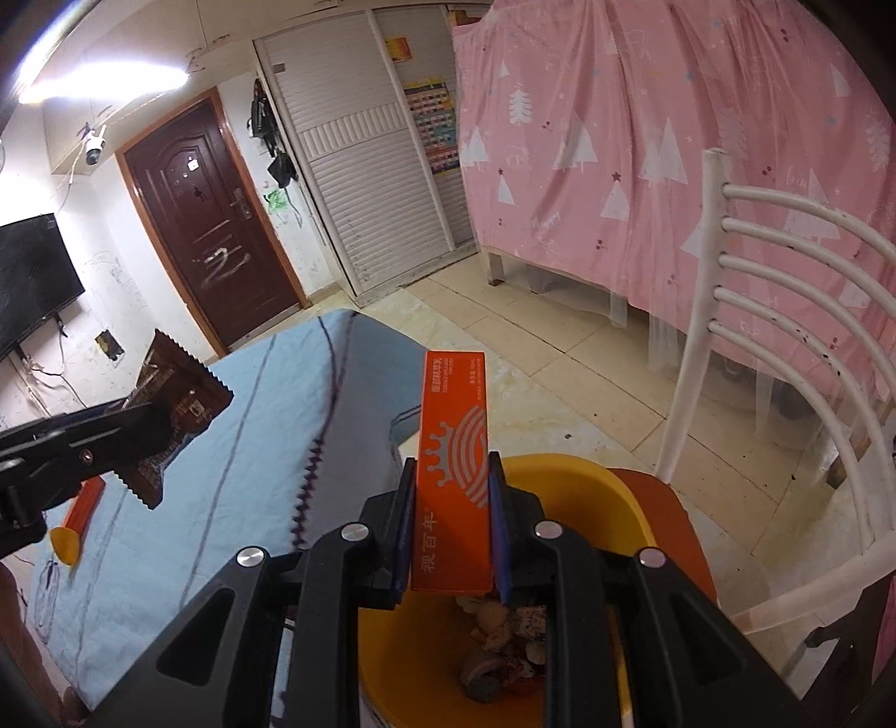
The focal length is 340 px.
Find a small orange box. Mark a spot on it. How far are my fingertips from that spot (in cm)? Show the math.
Where the fingertips would meet: pixel (452, 476), depth ≈ 12.9 cm
Small orange box: pixel (452, 552), depth ≈ 9.4 cm
Ahead = object depth − fingertip depth = 9.4 − 12.9 = -3.5 cm
Right of the fingertips ≈ 0.0 cm
Down from the fingertips ≈ 1.4 cm
Straight-line distance = √(ahead² + right² + down²) = √((-3.5)² + 0.0² + 1.4²) = 3.8 cm
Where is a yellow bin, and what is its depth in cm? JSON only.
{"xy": [570, 484], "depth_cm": 26.1}
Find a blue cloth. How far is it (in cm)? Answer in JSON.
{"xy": [322, 413], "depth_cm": 21.2}
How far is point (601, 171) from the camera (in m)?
0.956
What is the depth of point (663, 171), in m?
0.760
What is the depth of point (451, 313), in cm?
182.7
